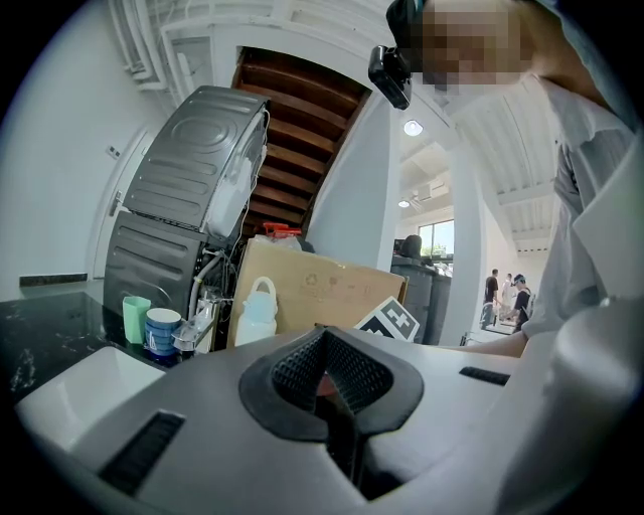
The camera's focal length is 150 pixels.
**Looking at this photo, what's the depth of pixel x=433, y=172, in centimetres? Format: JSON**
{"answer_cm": 214.9}

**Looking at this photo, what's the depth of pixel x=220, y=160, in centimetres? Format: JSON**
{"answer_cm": 54.2}

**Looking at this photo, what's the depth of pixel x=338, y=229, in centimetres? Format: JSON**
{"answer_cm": 134.8}

